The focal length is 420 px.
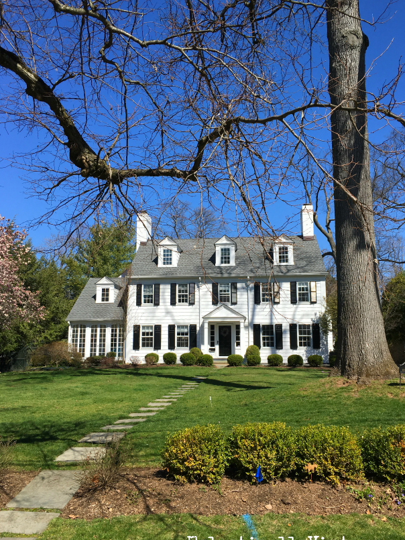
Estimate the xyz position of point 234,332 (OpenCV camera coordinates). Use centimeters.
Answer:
(189, 370, 2461)

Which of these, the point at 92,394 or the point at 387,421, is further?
the point at 92,394

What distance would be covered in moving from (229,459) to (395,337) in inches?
823

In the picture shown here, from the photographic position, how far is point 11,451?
4.79 metres

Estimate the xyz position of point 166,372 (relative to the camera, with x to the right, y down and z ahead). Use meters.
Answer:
(-1.65, 4.71, 19.08)

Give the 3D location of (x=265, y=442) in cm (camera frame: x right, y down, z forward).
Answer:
(66, 182, 436)

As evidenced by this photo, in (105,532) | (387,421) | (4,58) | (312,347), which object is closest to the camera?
(105,532)

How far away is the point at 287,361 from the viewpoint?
2361 cm

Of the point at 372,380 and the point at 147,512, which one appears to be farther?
the point at 372,380

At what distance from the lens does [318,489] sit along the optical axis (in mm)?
4157

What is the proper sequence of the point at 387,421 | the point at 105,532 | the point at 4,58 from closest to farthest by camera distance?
the point at 105,532 → the point at 4,58 → the point at 387,421

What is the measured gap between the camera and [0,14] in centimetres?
403

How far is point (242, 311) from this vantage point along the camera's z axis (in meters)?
24.7

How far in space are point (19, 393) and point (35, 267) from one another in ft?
50.4

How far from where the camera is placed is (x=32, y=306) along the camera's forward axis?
2416cm

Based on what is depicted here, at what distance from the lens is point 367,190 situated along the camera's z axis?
8763mm

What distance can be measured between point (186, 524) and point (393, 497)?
6.71ft

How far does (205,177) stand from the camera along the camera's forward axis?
14.9 ft

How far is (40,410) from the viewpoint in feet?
29.9

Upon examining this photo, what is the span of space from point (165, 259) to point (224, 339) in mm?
6204

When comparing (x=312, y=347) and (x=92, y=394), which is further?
(x=312, y=347)

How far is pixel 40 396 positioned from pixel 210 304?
1469 centimetres

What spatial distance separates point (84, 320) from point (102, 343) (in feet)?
6.13
